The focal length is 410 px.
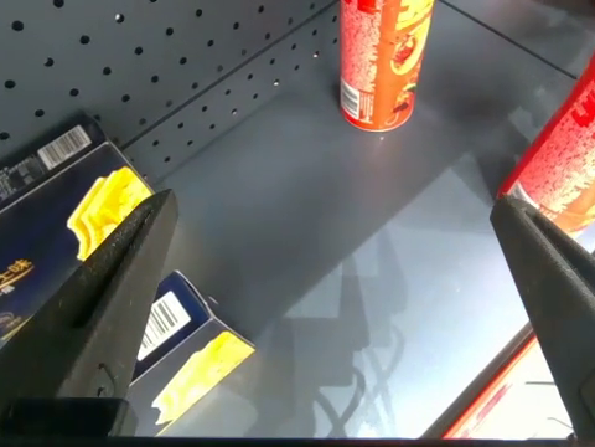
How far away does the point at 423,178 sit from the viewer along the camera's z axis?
13.32 inches

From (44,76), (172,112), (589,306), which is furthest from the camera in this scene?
(172,112)

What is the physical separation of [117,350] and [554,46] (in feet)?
1.57

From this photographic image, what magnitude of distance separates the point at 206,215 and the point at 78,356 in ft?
0.90

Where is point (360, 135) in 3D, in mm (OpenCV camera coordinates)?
(56, -77, 362)

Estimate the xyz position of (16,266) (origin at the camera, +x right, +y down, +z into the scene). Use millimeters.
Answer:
(-186, 28, 268)

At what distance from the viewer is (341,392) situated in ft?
0.89

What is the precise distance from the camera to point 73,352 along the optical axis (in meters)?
0.07

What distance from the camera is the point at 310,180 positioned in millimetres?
345

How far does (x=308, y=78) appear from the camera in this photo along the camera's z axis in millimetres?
394

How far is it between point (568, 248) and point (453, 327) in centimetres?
20.3

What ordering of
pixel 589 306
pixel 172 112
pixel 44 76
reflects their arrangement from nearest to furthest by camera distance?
pixel 589 306 → pixel 44 76 → pixel 172 112

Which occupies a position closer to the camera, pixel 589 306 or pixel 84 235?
pixel 589 306

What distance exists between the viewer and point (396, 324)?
0.942 feet

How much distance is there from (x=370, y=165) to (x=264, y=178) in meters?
0.09

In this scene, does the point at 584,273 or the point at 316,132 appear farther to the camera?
the point at 316,132

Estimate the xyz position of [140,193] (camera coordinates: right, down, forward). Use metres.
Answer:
(-0.114, -0.022, 0.297)

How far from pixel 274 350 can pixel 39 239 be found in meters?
0.17

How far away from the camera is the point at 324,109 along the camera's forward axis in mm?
377

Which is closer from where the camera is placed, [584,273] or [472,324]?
[584,273]

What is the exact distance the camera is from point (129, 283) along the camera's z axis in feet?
0.29

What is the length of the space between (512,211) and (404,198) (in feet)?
0.72

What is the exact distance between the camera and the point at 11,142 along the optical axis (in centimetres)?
25.2
